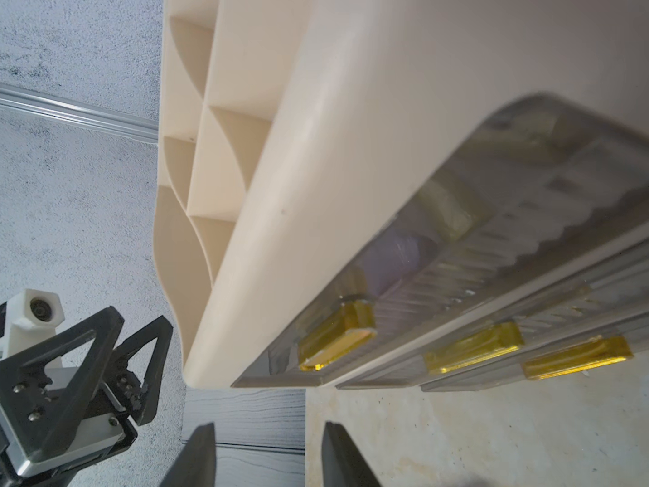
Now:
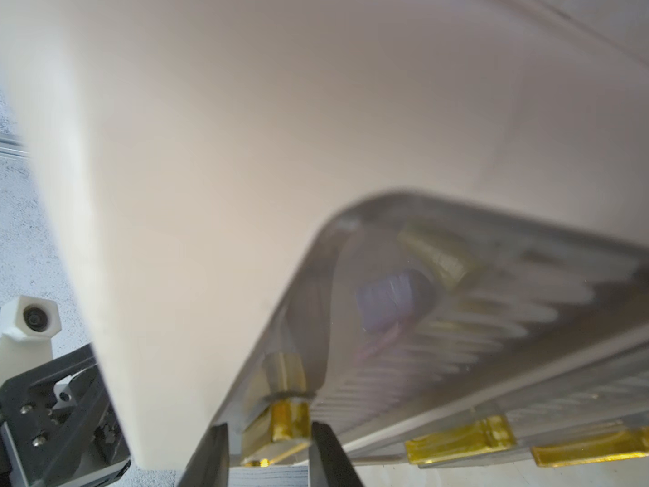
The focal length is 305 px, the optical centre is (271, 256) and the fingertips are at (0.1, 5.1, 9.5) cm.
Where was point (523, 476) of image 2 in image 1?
[506, 397]
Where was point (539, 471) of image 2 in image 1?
[521, 391]
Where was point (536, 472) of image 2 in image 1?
[517, 393]
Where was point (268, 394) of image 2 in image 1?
[342, 297]
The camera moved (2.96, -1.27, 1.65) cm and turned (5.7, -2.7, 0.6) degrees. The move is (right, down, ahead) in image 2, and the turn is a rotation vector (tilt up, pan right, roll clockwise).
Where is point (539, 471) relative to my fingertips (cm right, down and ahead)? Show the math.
In image 1: (521, 391)
Lens distortion: small, but non-square pixels can throw off triangulation
Depth by eye ≈ 20.3 cm
Right of the camera ≈ 17.9 cm
Down from the camera ≈ 13.3 cm
From the fingertips = (right, down, depth) − fingertips = (17.9, 13.3, 20.3) − (0.1, 5.1, 9.5) = (17.8, 8.2, 10.8) cm
Would the fingertips close on that exact spot? no
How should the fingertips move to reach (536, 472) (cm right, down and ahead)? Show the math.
In image 1: (517, 393)
Lens distortion: small, but non-square pixels can throw off triangulation
Depth by eye ≈ 20.4 cm
Right of the camera ≈ 17.8 cm
Down from the camera ≈ 13.5 cm
From the fingertips = (right, down, depth) − fingertips = (17.8, 13.5, 20.4) − (0.1, 5.1, 9.5) = (17.7, 8.4, 10.9) cm
Would the fingertips close on that exact spot? no
